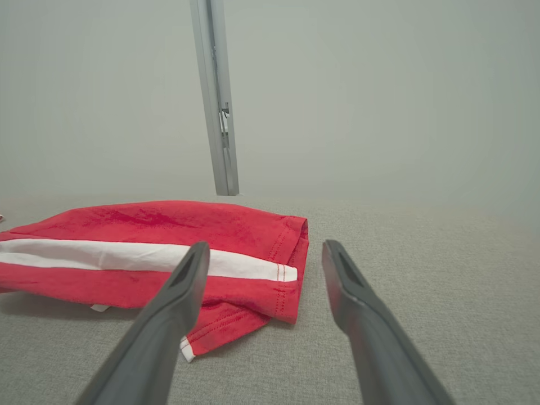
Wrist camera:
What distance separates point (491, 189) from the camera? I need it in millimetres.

~724 millimetres

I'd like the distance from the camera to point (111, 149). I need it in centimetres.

~85.1 centimetres

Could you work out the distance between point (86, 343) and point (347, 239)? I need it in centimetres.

~29.1 centimetres

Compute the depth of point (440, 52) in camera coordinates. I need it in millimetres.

~636 millimetres

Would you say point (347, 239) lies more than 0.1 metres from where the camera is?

yep

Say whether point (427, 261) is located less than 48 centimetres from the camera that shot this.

yep

